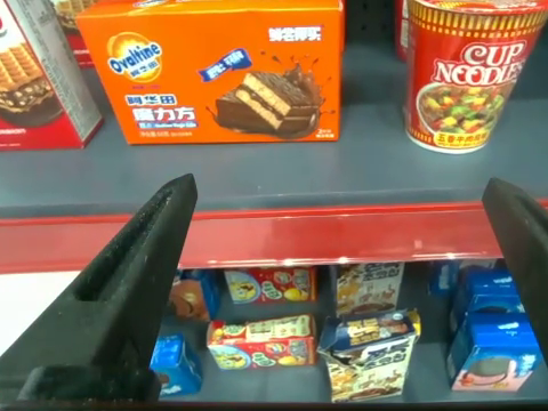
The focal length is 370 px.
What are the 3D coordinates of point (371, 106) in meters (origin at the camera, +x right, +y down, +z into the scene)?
(0.085, -0.085, 0.316)

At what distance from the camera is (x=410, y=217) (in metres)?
0.231

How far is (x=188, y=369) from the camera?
515 mm

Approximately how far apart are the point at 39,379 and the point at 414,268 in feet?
2.129

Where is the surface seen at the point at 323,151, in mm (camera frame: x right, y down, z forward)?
(38, -40, 276)

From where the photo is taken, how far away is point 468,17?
0.630 feet

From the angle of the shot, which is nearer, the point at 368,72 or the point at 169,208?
the point at 169,208

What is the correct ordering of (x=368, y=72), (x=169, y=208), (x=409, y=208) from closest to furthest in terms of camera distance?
(x=169, y=208), (x=409, y=208), (x=368, y=72)

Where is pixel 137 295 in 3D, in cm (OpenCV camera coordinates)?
(-3.0, 2.0, 8.6)

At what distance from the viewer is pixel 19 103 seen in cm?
28.6

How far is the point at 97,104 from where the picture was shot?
34.8 centimetres

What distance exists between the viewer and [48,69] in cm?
27.2

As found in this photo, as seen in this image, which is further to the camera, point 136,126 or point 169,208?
point 136,126

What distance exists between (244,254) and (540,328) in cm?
18.1

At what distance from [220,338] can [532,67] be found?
1.604 feet

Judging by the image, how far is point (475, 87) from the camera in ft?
0.721

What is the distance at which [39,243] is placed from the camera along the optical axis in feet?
0.860

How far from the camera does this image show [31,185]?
0.917 feet

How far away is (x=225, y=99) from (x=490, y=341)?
1.368 ft

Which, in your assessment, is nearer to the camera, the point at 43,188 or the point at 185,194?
the point at 185,194

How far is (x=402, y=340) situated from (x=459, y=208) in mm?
247

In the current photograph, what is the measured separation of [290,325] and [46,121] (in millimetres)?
372

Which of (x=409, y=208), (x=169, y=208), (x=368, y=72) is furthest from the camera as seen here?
(x=368, y=72)
